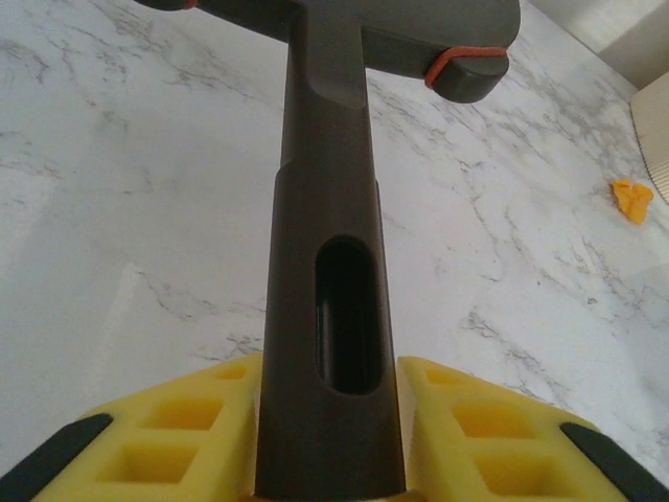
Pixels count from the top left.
From the viewpoint of this photo, the spot at pixel column 534, row 124 is 40 centimetres away.
The spot at pixel column 406, row 208 sits 27 centimetres from the camera.
Along the camera's viewing axis, the spot at pixel column 188, row 88 is 22 centimetres out.
Of the two, the spot at pixel column 225, row 137 and the spot at pixel column 154, row 211, the one nearest the camera is the spot at pixel column 154, row 211.
The estimated depth of the spot at pixel column 487, row 448 from the camera is 6 centimetres.
